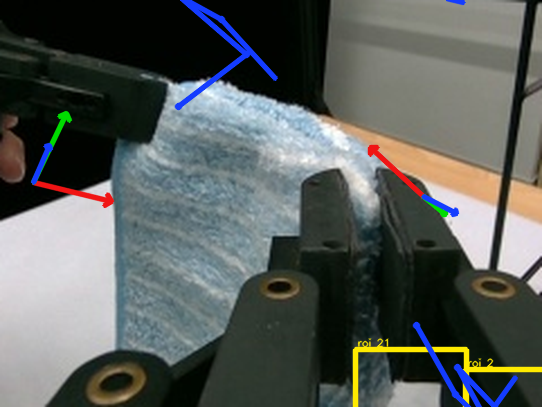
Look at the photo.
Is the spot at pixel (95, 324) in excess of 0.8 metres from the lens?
no

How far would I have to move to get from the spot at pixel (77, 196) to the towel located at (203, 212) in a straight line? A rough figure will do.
It's about 0.43 metres.

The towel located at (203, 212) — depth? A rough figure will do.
0.16 metres.

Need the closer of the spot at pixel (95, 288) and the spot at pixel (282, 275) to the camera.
I'd say the spot at pixel (282, 275).

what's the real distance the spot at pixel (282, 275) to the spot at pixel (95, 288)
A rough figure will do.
That's roughly 0.38 metres.

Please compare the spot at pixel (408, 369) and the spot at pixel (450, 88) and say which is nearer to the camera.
the spot at pixel (408, 369)

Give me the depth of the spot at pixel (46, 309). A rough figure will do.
Roughly 0.40 metres from the viewpoint.

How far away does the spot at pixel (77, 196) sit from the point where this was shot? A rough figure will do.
Its depth is about 0.55 metres.

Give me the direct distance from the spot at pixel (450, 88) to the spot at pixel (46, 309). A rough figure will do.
Best guess: 1.39 metres.

